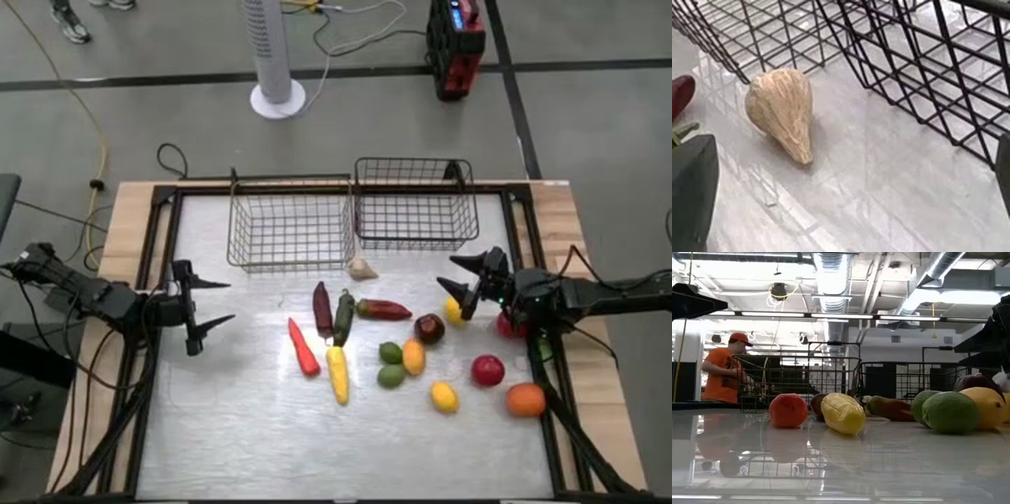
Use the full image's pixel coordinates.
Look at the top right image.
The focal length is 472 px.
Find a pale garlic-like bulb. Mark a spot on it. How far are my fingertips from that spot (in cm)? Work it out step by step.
Where the fingertips would meet: pixel (856, 156), depth ≈ 10.9 cm
Pale garlic-like bulb: pixel (781, 113), depth ≈ 30.7 cm
Forward = object depth - fingertip depth = 30.7 - 10.9 = 19.8 cm
Right of the fingertips ≈ -3.0 cm
Down from the fingertips ≈ 0.6 cm
Total distance = sqrt(forward^2 + right^2 + down^2) = sqrt(19.8^2 + (-3.0)^2 + 0.6^2) = 20.0 cm
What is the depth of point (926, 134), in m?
0.289
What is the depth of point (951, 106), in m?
0.303
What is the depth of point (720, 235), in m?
0.262
